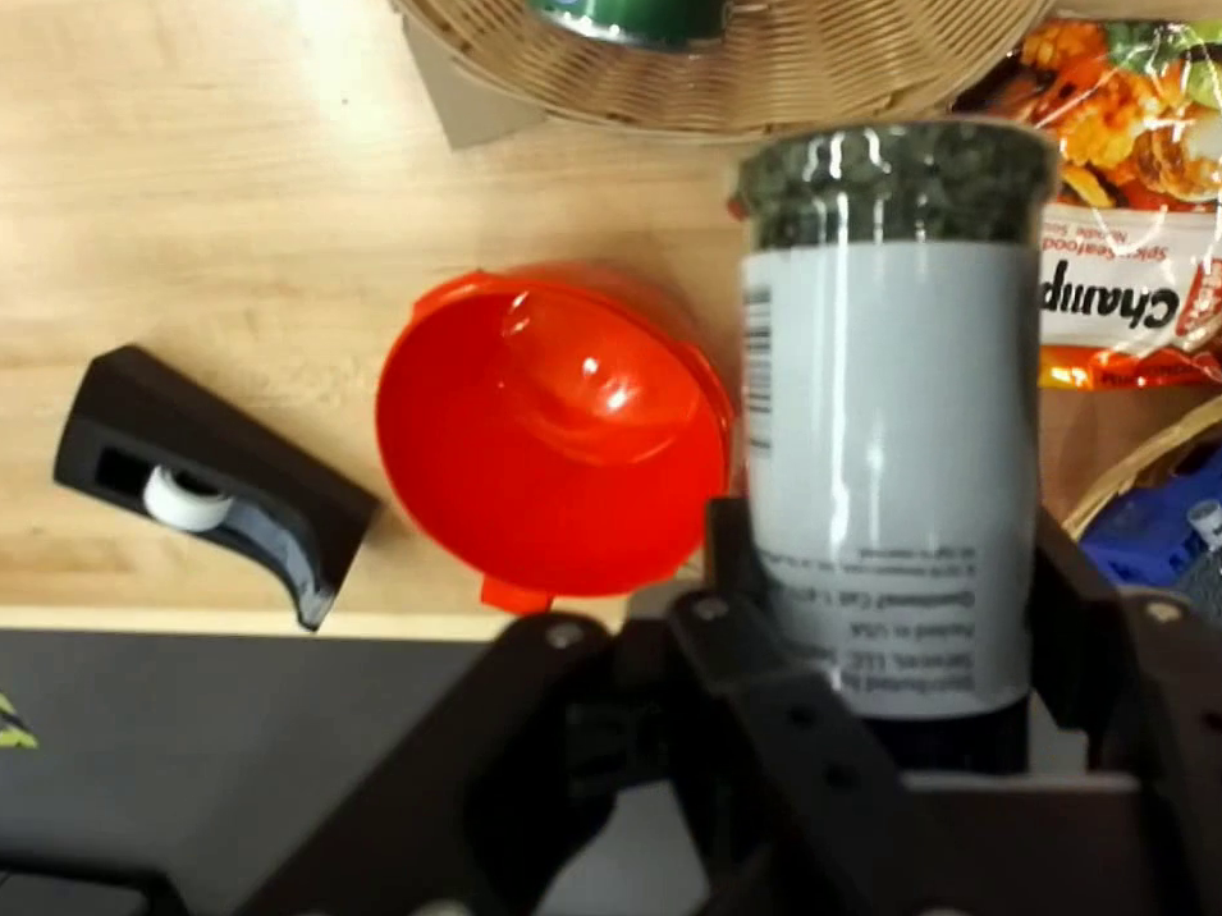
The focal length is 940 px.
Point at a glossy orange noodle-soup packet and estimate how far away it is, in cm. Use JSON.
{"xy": [1189, 110], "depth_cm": 30.0}
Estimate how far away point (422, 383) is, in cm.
37.1
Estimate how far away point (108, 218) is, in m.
0.423
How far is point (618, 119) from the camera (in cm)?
31.5
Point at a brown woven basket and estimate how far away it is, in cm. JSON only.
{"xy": [825, 59], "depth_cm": 31.9}
